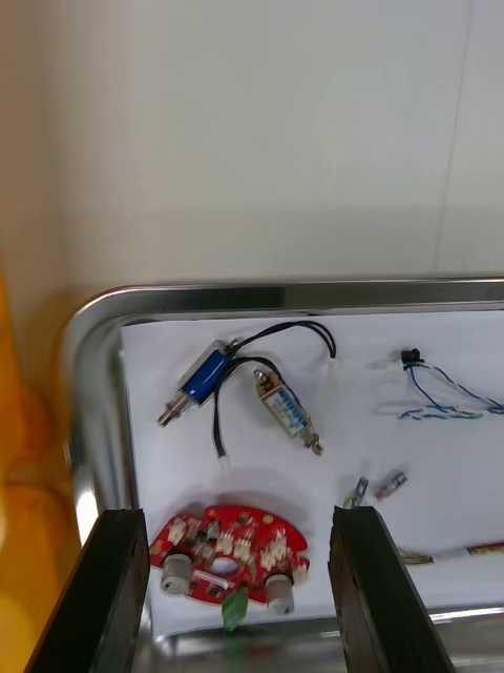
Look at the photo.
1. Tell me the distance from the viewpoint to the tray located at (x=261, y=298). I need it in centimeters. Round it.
17
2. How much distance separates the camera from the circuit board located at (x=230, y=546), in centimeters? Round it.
23
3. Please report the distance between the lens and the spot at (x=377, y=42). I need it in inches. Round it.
7
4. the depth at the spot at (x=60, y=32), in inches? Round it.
6
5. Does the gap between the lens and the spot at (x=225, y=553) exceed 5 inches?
yep
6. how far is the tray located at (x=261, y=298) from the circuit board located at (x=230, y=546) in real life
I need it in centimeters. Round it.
15
